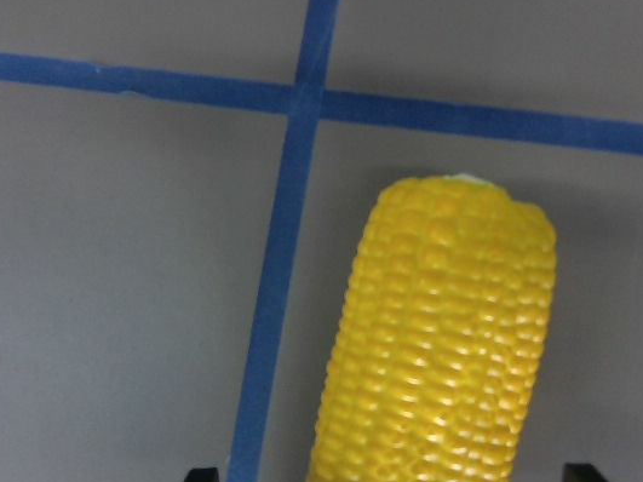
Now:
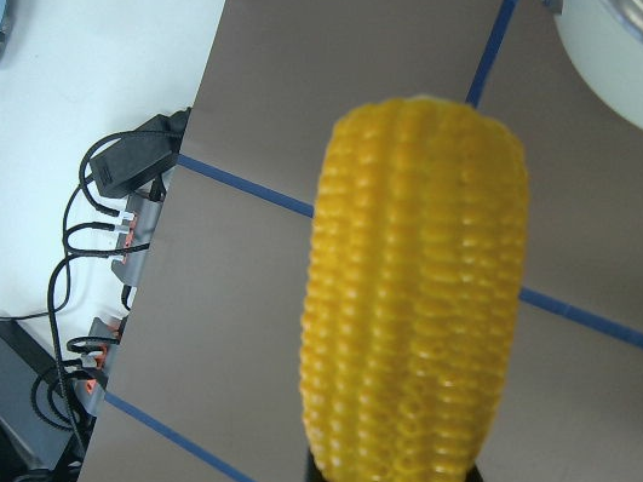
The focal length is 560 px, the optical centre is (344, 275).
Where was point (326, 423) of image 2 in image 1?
moved
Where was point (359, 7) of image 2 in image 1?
out of view
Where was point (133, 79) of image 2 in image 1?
out of view
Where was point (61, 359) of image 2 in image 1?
out of view
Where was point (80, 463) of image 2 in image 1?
out of view
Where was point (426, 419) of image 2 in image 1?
moved
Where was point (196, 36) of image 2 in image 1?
out of view
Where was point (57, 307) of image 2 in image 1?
out of view
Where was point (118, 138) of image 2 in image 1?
out of view
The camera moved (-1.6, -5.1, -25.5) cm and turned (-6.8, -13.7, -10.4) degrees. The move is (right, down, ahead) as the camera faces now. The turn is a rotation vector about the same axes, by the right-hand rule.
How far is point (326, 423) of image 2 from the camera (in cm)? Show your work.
Match in image 1: it moved, so can't triangulate
Depth ≈ 13.7 cm
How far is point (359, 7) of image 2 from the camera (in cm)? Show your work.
Match in image 1: out of view, so can't triangulate
Depth ≈ 43.7 cm
